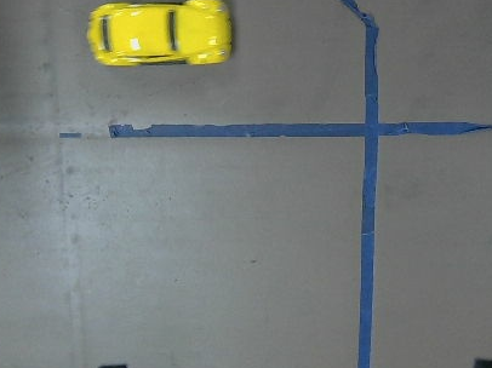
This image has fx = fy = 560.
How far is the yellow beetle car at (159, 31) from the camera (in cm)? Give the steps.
Physical span ~ 11.0 cm
Endpoints: (87, 34), (230, 30)
Span in the image = sqrt((230 - 87)**2 + (34 - 30)**2) = 143 px
Depth = focal length * physical span / span in the image = 560 * 11.0 / 143 = 43.1 cm
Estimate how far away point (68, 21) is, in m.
0.441
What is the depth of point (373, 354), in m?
0.474
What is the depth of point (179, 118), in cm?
44.9
